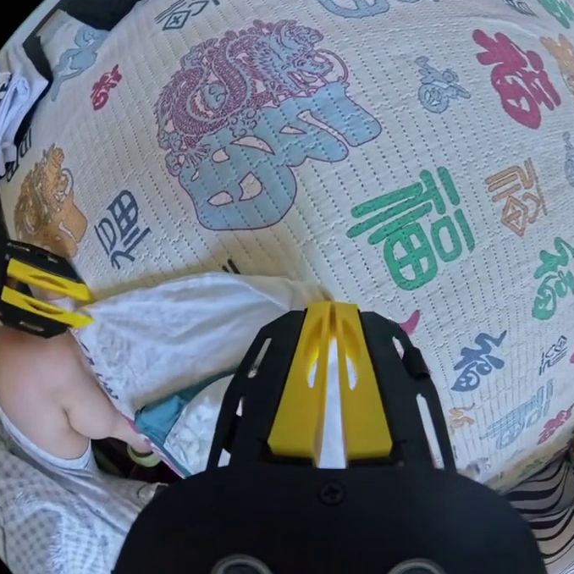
The depth of the surface at (165,371) is 27.0 centimetres.
Along the camera's viewing axis, the surface at (538,339) is 20.3 centimetres out.
From the viewpoint of this photo, the surface at (172,322) is 24.7 centimetres away.
The distance from the camera to the surface at (512,135) comes out to 14.9 centimetres.
From the viewpoint of this photo, the surface at (245,221) is 21.0 centimetres away.
Straight-line distance, the surface at (512,135) to the surface at (173,185): 35.4 centimetres.
The actual distance between the surface at (165,371) and the surface at (474,284) is close to 37.3 centimetres.
The camera is separated from the surface at (173,185) by 20.6 centimetres.
